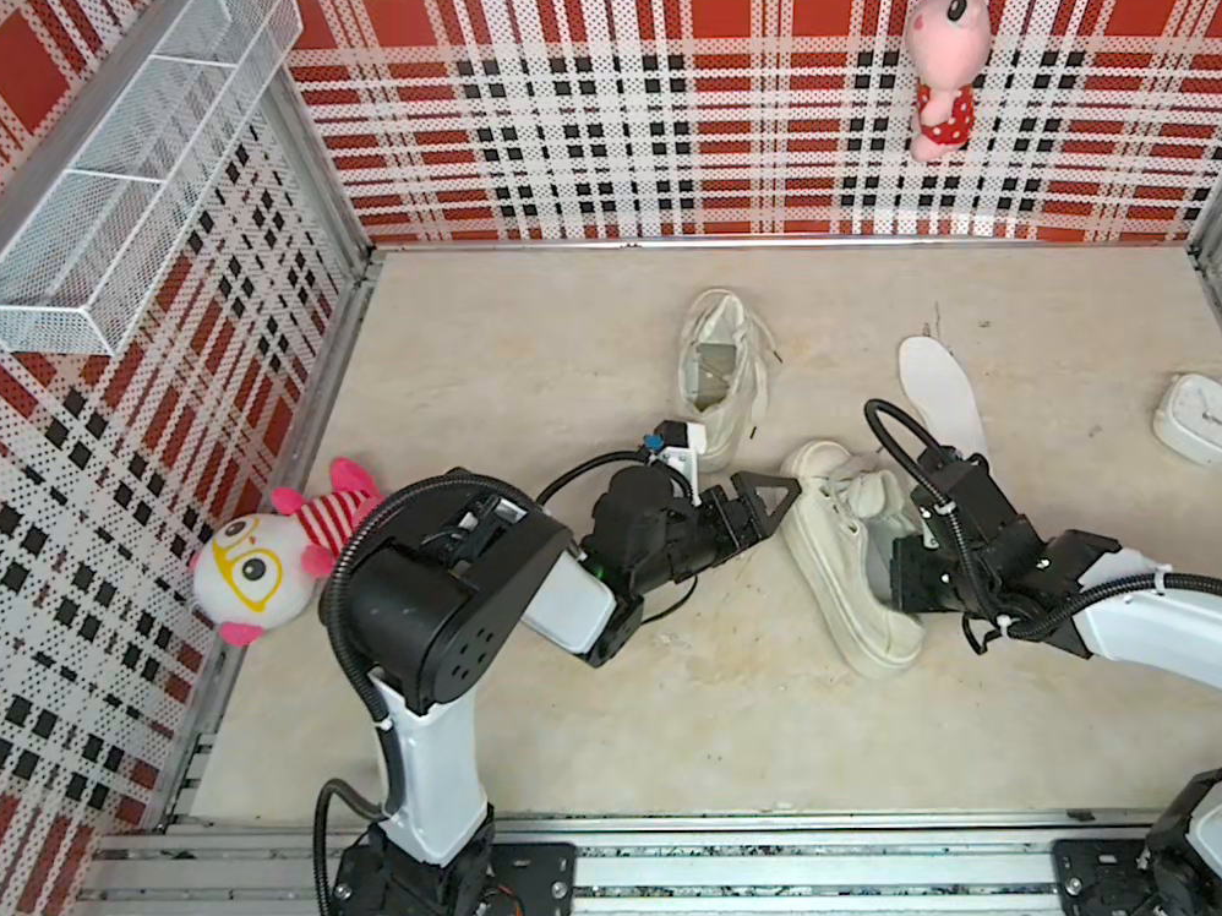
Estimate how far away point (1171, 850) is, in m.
0.66
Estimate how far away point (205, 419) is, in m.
0.95
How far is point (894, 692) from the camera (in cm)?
85.9
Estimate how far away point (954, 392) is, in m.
1.08
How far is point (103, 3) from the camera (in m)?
0.80
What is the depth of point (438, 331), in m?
1.16
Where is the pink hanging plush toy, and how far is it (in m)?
(949, 27), 0.921 m
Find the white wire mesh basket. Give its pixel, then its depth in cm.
(123, 197), 75.3 cm
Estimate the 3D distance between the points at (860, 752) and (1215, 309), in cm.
79.3
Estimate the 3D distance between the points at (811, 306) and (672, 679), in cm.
49.9
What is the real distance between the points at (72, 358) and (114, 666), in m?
0.28
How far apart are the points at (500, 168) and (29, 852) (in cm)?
83.2
